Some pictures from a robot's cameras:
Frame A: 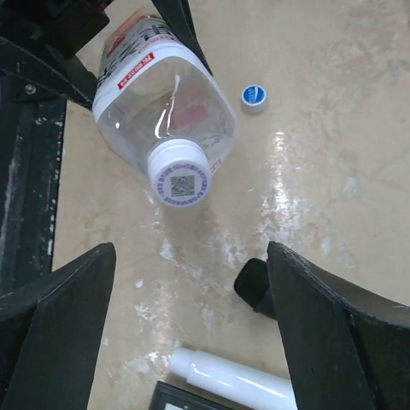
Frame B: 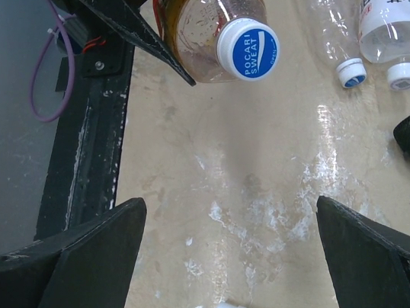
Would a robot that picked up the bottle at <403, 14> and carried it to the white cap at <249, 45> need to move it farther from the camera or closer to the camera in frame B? closer
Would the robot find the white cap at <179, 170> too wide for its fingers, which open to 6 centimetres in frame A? no
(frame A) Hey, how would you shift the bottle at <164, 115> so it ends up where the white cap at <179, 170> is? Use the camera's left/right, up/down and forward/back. right: 0.9 centimetres, down: 3.0 centimetres, back: 1.8 centimetres
